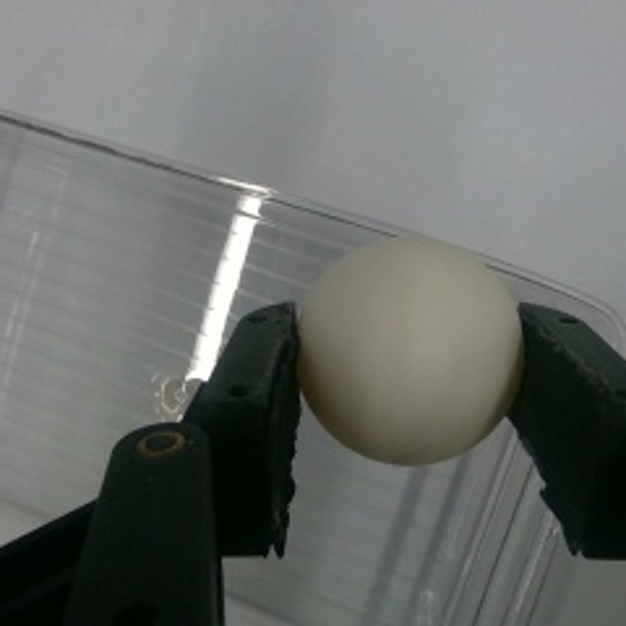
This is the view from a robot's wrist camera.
**Question:** Set the gripper width for the white ball at column 408, row 319: how wide is it (inches)?
**Answer:** roughly 1.3 inches

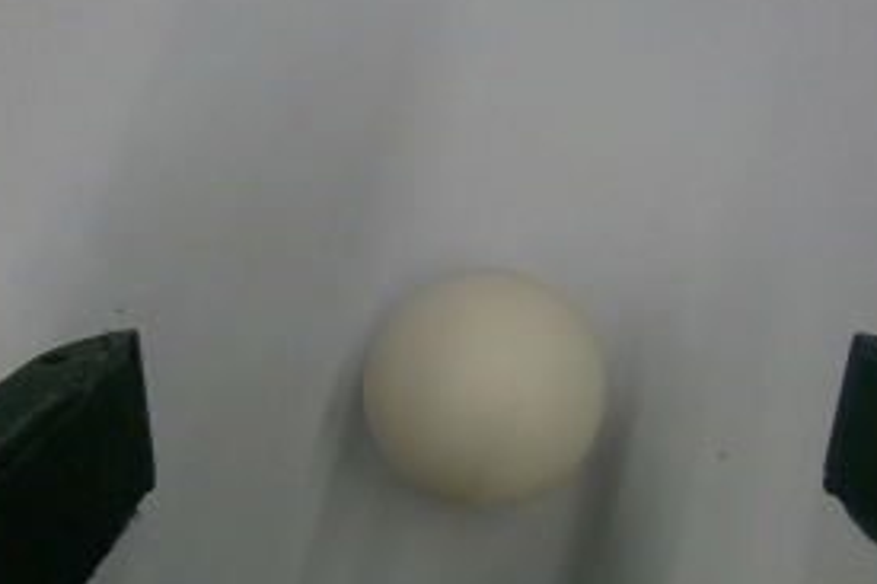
**Question:** Set the gripper width for the cream smooth ball at column 486, row 378: how wide is it (inches)?
**Answer:** roughly 1.6 inches

